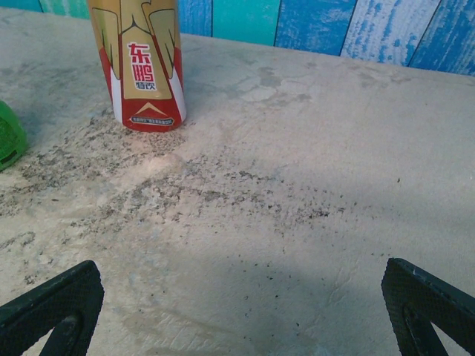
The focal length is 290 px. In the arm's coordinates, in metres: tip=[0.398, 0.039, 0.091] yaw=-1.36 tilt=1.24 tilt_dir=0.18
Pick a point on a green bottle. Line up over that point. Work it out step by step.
Green bottle: at (12, 133)
Spot straight below the gripper: (231, 343)
Offset right in the picture ~ -0.181 m
Offset up in the picture ~ 0.141 m
Picture right, in the arm's axes = (cos(yaw), sin(yaw)) = (cos(-1.36), sin(-1.36)) = (0.209, -0.978)
Picture up, in the arm's axes = (-sin(yaw), cos(yaw)) = (0.978, 0.209)
Move = offset right * picture right + offset up * picture up = -0.181 * (0.209, -0.978) + 0.141 * (0.978, 0.209) = (0.100, 0.206) m
Goal = tip + move = (0.398, 0.039) + (0.100, 0.206) = (0.498, 0.245) m
Distance to move = sqrt(0.100**2 + 0.206**2) = 0.229 m
Lined up already (within 0.02 m)? 0.229 >= 0.02, so no
